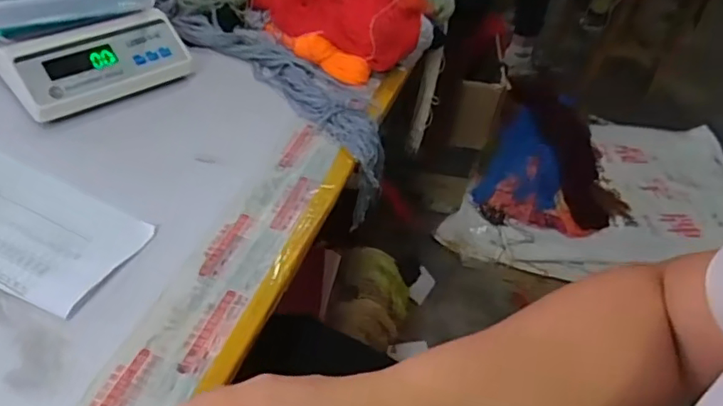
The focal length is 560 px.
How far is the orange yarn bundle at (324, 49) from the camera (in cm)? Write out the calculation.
Opposite edges: (267, 22), (369, 80)
True size ~ 15.2 cm
Size in pixels = sqrt((369 - 267)**2 + (80 - 22)**2) = 117 px
Distance from the camera = focal length * true size / size in pixels = 560 * 15.2 / 117 = 72.8 cm
